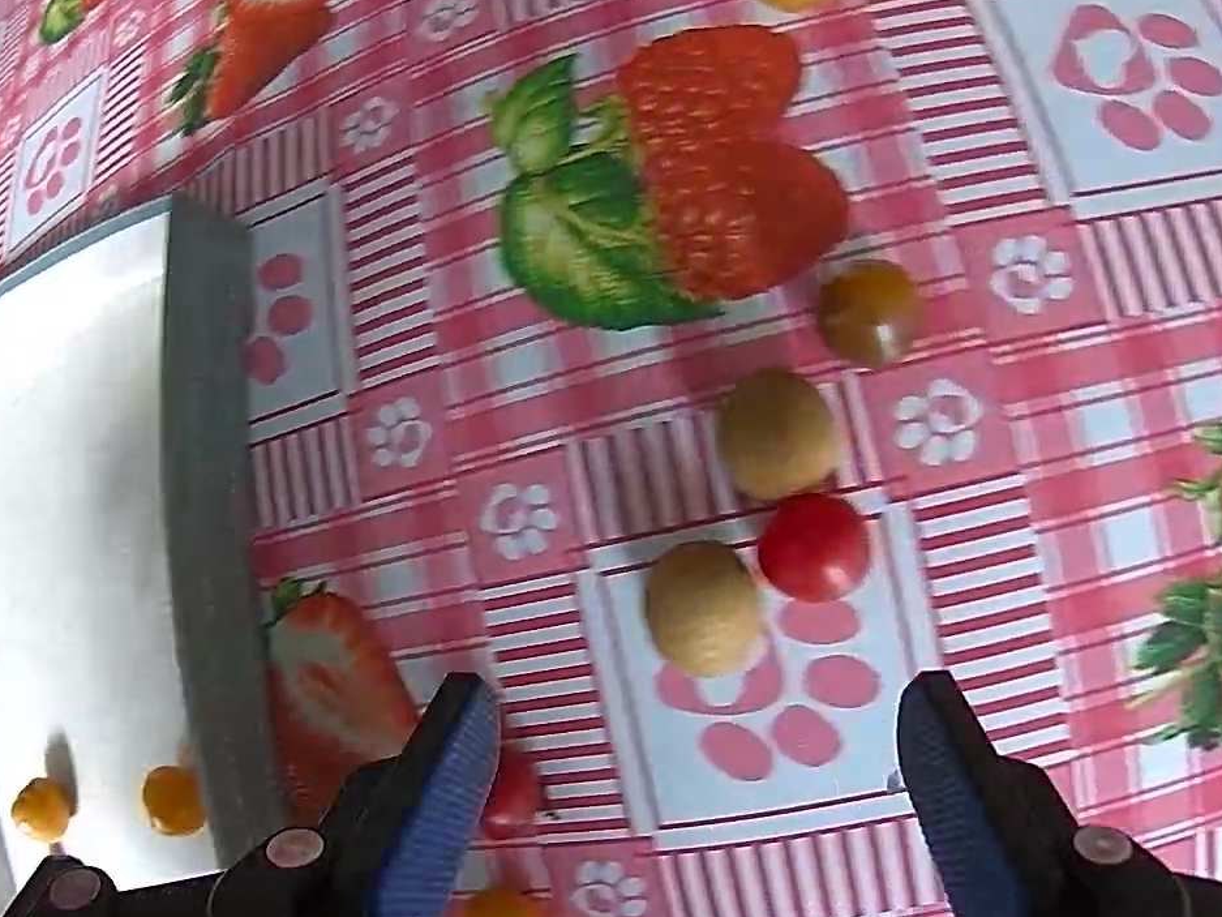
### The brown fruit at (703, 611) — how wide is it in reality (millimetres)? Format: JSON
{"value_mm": 24}

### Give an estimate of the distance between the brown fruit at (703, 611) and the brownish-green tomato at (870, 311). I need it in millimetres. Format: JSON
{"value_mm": 67}

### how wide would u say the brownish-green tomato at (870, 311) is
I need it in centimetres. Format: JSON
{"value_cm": 2.1}

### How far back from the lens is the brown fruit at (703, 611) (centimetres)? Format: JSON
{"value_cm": 15.4}

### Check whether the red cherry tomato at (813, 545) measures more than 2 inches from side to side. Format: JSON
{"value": false}

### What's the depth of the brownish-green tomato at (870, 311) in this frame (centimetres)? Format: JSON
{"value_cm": 15.3}

